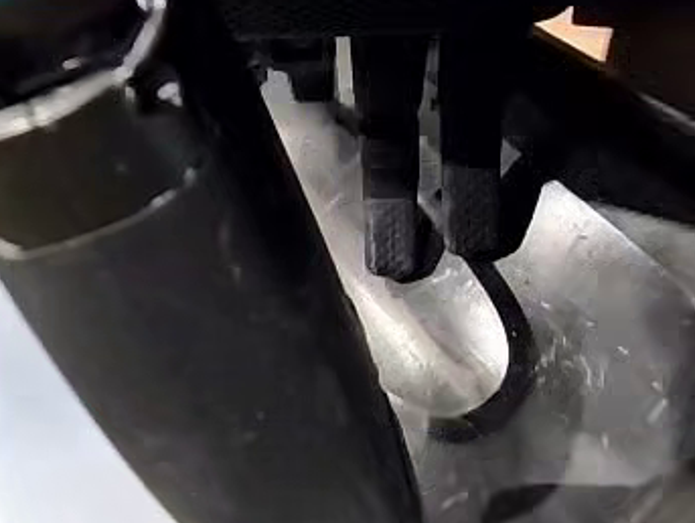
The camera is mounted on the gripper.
Comparing the spot at column 355, row 349 and the spot at column 165, row 163, the more distant object is the spot at column 355, row 349.
Between the spot at column 554, row 284 and the spot at column 104, row 380, the one that comes first in depth is the spot at column 104, row 380.
The distance between the lens and the spot at column 477, row 416 is 14 centimetres.
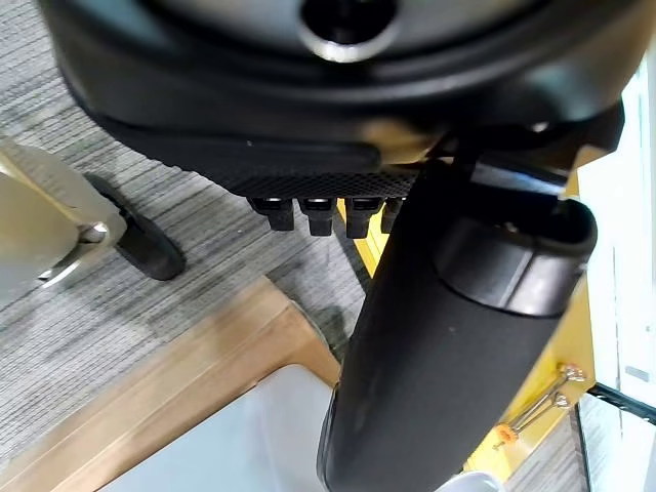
Comparing the spot at column 330, row 284 and the spot at column 468, row 445, the more distant object is the spot at column 330, row 284.
Between the spot at column 562, row 98 and the spot at column 312, row 269, the one that comes first in depth is the spot at column 562, row 98.
The distance between the lens and the spot at column 115, row 356 is 54 centimetres.
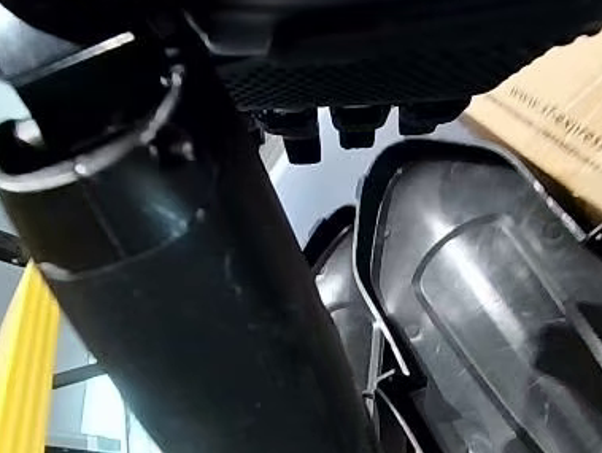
Comparing the spot at column 278, row 409 and the spot at column 474, row 199, the more distant object is the spot at column 474, row 199.
Between the spot at column 436, row 442 and the spot at column 439, row 271, the one that comes first in depth is the spot at column 436, row 442.
The distance between the lens and the spot at column 448, row 231 is 26 centimetres.
